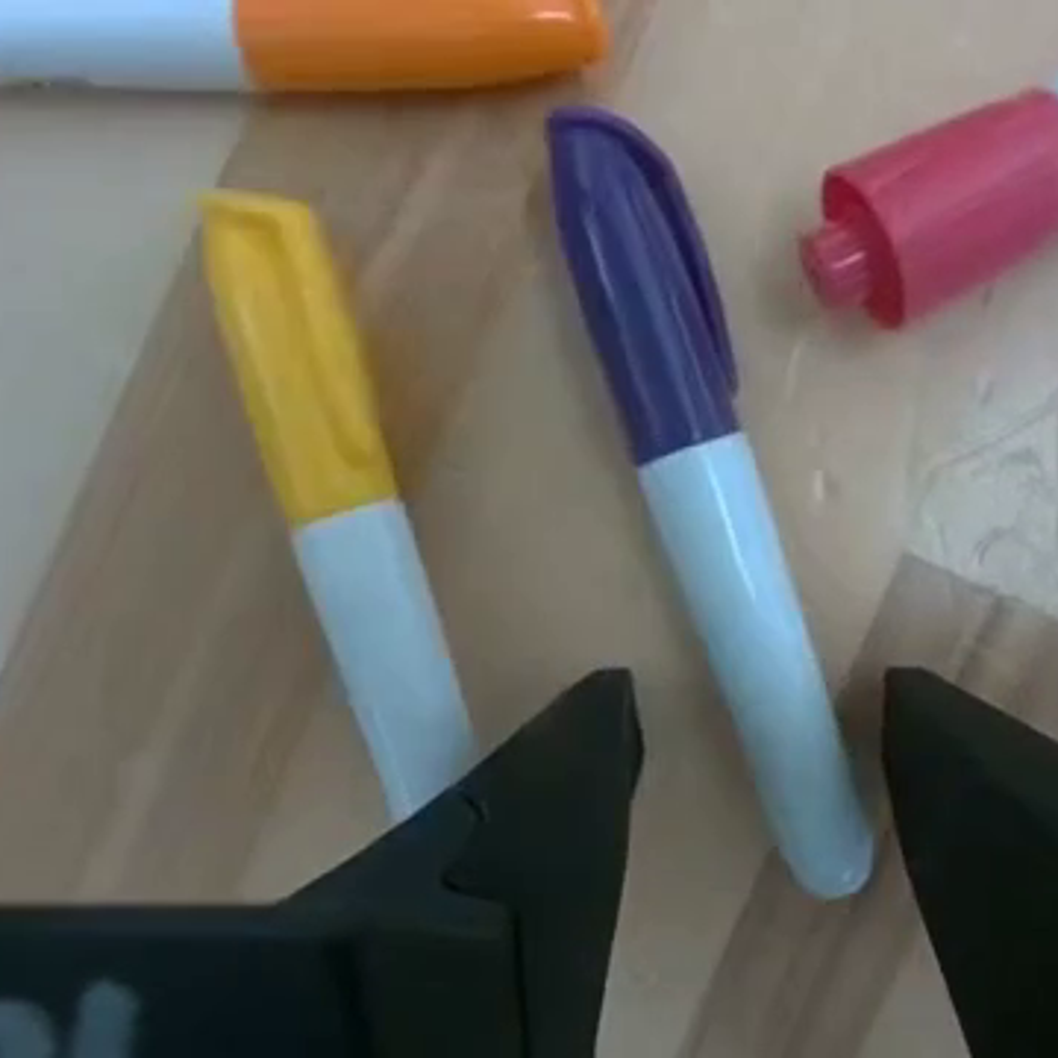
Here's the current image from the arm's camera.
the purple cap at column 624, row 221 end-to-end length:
3 centimetres
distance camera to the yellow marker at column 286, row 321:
9 centimetres
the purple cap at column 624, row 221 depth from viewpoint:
9 centimetres
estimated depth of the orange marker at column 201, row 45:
10 centimetres
